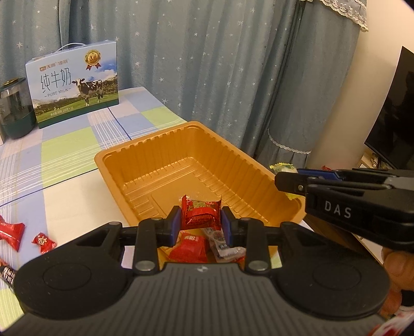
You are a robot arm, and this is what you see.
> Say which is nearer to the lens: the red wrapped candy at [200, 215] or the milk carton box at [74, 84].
red wrapped candy
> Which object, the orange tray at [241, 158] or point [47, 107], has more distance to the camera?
point [47, 107]
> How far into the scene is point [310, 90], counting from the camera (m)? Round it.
0.93
